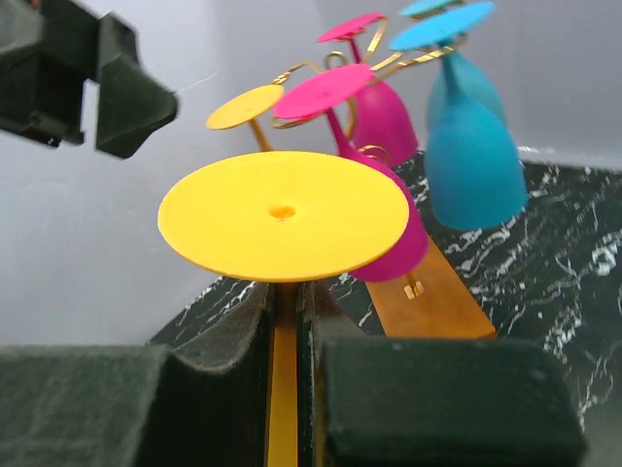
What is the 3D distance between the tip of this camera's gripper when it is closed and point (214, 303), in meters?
0.611

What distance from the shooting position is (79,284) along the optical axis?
2.168 ft

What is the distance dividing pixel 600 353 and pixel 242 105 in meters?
0.434

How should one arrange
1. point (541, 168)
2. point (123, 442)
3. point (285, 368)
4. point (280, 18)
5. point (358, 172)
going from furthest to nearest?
point (280, 18), point (541, 168), point (358, 172), point (285, 368), point (123, 442)

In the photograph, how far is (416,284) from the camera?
0.528 m

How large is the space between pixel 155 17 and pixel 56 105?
0.498 metres

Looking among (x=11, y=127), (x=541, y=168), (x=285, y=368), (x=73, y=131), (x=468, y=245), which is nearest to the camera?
(x=285, y=368)

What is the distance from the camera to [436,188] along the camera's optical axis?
333mm

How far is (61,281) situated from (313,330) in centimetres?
70.2

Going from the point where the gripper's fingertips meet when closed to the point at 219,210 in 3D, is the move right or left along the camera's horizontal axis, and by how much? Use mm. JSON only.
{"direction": "left", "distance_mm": 20}

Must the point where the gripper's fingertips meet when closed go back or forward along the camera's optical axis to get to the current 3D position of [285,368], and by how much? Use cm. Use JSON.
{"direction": "back", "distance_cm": 3.7}

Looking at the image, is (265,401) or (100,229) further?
(100,229)

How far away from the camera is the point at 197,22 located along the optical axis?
26.24 inches

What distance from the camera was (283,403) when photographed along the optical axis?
0.108 meters

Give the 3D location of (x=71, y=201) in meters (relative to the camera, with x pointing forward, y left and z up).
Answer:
(0.622, 0.394, 0.058)

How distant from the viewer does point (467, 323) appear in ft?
1.488

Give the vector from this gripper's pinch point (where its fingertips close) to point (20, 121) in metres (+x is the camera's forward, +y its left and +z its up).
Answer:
(0.058, 0.152, 0.080)

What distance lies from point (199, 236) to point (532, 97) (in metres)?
0.682

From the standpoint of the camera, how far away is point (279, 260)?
96 mm

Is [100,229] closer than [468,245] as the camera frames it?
No

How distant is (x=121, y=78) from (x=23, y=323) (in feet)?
1.911

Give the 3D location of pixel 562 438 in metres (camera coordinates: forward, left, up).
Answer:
(0.029, -0.020, -0.016)

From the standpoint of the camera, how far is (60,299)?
64.9cm

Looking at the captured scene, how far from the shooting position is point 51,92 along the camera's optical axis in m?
0.227

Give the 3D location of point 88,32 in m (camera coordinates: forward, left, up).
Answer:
(0.251, 0.148, 0.136)

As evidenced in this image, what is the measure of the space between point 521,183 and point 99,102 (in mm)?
334

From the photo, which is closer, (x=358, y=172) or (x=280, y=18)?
(x=358, y=172)
